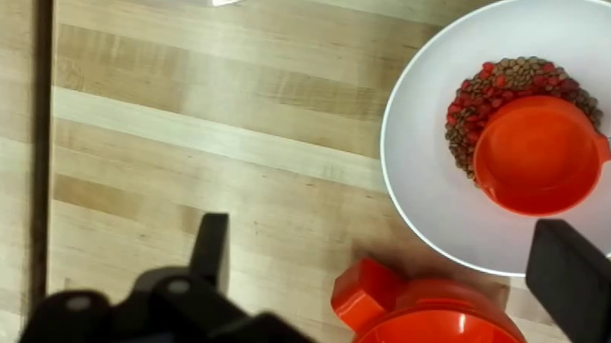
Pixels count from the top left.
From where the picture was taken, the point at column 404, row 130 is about 37.2 cm away.
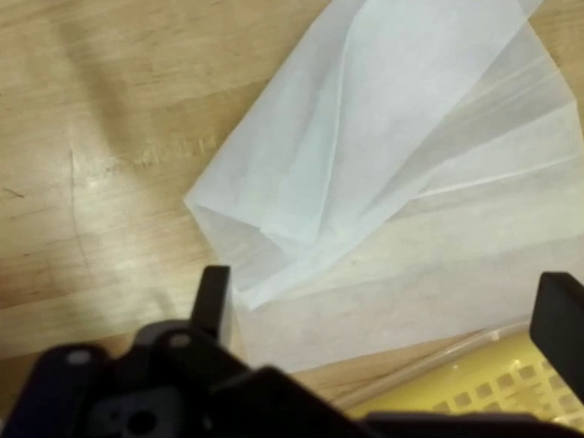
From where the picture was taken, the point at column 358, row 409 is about 28.1 cm away.
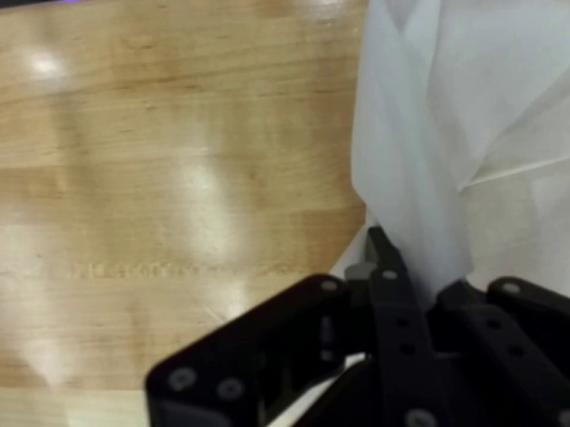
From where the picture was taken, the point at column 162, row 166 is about 19.4 cm away.
